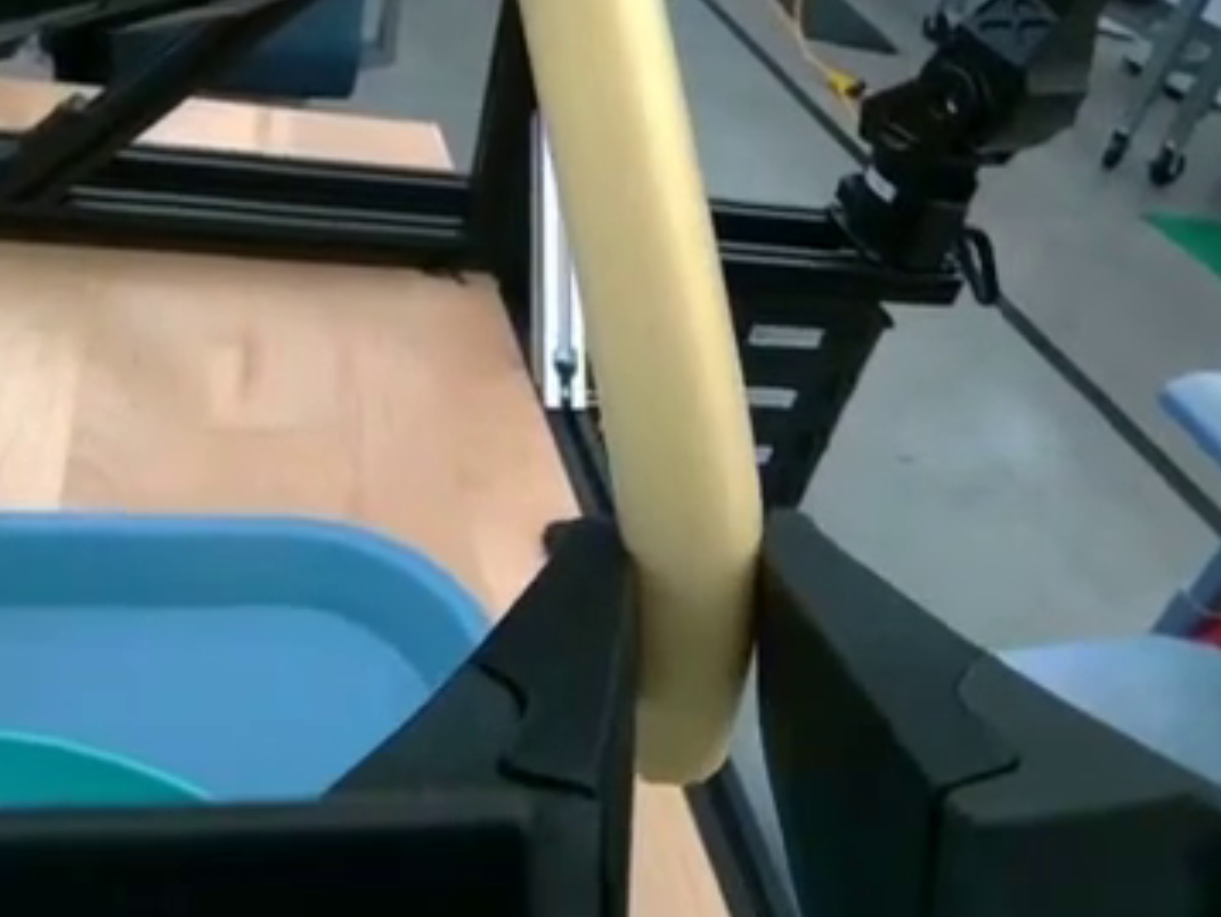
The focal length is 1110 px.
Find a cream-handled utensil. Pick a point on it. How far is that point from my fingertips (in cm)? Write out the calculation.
Where the fingertips would meet: at (675, 555), depth: about 11.0 cm
Cream-handled utensil: at (634, 285), depth: about 9.4 cm
Forward = object depth - fingertip depth = 9.4 - 11.0 = -1.6 cm
Right of the fingertips: about -0.5 cm
Down from the fingertips: about -2.5 cm
Straight-line distance = sqrt(forward^2 + right^2 + down^2) = sqrt((-1.6)^2 + (-0.5)^2 + (-2.5)^2) = 3.0 cm
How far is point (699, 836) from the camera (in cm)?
32.2
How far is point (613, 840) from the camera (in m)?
0.073
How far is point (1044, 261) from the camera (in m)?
3.061
